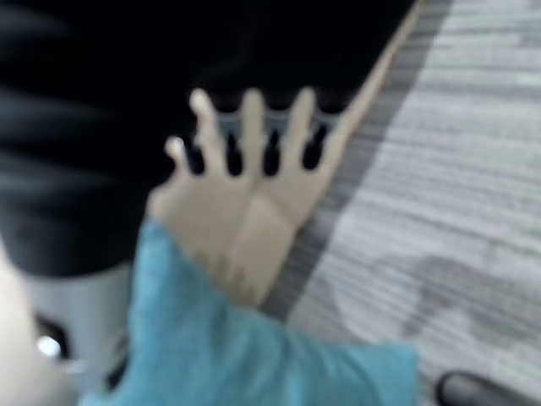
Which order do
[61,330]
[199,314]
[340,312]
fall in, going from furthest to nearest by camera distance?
[340,312] → [199,314] → [61,330]

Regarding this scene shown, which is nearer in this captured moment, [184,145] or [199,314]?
[184,145]

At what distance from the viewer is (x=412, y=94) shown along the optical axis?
0.518 metres

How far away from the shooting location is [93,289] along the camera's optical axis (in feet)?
0.281

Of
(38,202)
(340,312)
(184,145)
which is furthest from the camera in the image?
(340,312)

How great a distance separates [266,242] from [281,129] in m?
0.390

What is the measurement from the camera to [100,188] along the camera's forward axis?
66 mm

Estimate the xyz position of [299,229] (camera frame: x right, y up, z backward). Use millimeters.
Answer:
(88, -29, -559)

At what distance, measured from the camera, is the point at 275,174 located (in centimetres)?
15.4

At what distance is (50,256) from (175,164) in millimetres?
44

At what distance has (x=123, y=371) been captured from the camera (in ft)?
0.444

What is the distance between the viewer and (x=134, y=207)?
0.076m

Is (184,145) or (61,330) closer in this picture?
(61,330)

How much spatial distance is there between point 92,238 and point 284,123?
0.299 feet

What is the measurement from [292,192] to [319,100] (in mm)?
425

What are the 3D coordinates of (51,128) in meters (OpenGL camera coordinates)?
(-0.042, 0.018, -0.055)

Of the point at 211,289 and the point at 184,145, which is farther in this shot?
the point at 211,289

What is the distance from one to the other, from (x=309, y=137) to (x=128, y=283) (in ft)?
0.320

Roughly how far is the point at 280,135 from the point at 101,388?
0.151 meters

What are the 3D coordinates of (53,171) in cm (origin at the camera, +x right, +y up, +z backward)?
(-4.6, 1.0, -6.1)

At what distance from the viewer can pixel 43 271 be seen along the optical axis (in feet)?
0.260

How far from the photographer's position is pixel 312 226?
1.800ft

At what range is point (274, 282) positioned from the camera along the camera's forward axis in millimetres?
557
